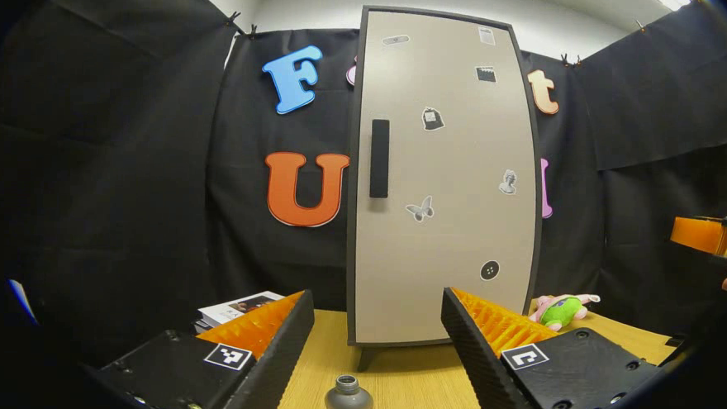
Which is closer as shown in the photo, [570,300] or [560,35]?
[570,300]

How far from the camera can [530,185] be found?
16.96 inches

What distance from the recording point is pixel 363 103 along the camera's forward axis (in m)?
0.439

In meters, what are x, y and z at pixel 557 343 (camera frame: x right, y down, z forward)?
(0.071, 0.064, 0.067)

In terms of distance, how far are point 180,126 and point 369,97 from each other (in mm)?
692

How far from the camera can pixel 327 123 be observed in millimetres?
896

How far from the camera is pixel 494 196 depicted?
0.434m

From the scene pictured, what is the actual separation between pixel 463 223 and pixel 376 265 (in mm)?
171

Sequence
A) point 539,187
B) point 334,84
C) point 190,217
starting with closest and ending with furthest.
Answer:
point 539,187 → point 190,217 → point 334,84

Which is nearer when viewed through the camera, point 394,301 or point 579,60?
point 394,301

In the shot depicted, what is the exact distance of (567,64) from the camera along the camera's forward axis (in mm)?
877

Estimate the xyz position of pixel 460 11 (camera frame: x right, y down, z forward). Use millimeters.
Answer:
(581, -1341, 1129)

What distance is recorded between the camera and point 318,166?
871 millimetres

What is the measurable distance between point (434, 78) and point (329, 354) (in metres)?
0.746

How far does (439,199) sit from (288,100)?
765 millimetres

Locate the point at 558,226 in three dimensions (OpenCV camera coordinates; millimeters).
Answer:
(809, 134, 893)

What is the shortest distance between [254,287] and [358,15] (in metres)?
1.740

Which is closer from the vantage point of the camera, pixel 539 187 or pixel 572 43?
pixel 539 187

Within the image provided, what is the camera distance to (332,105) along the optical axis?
90.5cm

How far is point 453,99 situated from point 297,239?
2.214 ft

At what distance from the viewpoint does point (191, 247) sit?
0.765 m

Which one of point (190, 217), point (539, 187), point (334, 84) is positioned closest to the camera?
point (539, 187)

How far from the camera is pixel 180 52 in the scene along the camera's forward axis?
614 millimetres
